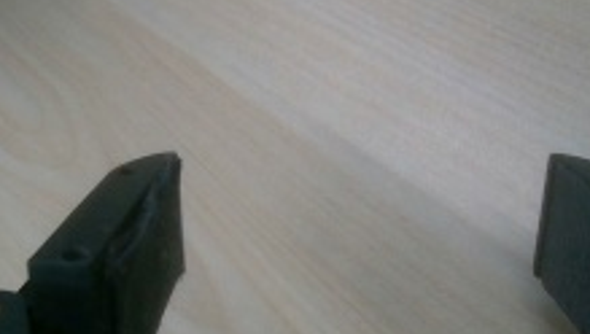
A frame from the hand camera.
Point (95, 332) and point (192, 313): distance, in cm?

8.3 cm

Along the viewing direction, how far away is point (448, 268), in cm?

12.8 cm

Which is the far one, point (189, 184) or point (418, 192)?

point (189, 184)

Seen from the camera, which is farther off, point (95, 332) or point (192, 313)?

point (192, 313)

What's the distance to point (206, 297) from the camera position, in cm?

14.8 cm

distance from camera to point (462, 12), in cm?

15.1 cm

